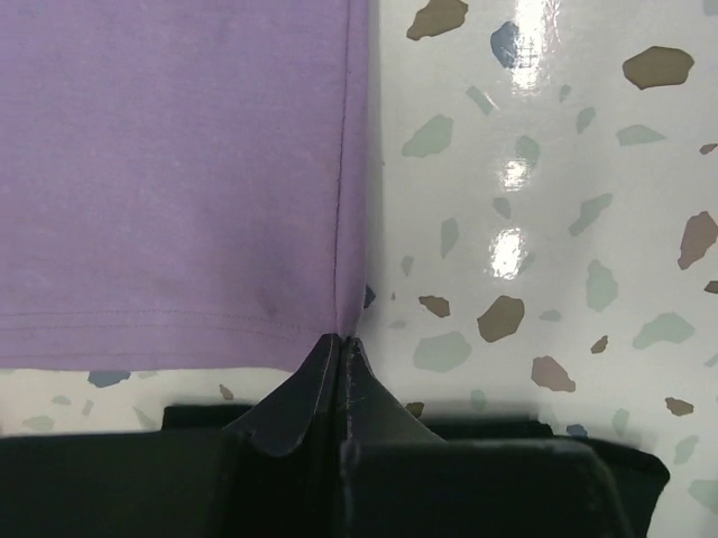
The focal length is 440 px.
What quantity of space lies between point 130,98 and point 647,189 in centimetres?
18.3

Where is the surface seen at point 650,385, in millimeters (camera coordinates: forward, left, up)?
(177, -116, -46)

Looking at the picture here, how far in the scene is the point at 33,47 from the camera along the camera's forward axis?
14.8 cm

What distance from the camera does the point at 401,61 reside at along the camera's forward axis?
14.3cm

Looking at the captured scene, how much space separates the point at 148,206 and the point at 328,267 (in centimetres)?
7.2

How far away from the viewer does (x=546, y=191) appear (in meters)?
0.153

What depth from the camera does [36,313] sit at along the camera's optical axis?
185 millimetres

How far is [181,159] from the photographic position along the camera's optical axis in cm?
15.8

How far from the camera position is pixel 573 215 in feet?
0.510

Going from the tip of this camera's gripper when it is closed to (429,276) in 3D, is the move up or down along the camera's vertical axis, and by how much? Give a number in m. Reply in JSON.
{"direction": "up", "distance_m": 0.023}

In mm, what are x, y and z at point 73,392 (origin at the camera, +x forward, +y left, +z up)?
(204, 138, -57)

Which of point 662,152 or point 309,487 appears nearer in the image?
point 309,487

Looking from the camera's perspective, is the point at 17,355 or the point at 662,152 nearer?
the point at 662,152

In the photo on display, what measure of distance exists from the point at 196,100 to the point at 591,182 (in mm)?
140

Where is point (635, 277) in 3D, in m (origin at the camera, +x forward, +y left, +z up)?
(0.162, -0.100, -0.002)

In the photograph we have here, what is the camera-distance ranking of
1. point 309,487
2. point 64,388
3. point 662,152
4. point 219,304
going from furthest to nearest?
point 64,388, point 219,304, point 662,152, point 309,487

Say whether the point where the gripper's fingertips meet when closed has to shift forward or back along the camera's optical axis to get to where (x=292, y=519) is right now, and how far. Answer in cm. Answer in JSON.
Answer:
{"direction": "back", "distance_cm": 9.2}

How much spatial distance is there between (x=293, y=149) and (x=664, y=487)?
0.217 m

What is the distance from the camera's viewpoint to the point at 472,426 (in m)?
0.188

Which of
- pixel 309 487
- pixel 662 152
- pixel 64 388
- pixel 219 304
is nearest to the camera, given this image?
pixel 309 487

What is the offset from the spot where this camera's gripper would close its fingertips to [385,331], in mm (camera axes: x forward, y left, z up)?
(30, -16, 1)

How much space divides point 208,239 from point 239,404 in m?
0.078

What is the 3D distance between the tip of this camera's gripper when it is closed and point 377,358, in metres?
0.039

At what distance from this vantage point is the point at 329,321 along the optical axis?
0.176 m

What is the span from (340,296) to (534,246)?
0.075m

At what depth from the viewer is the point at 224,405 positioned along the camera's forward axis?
0.651 feet

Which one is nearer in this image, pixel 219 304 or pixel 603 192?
pixel 603 192
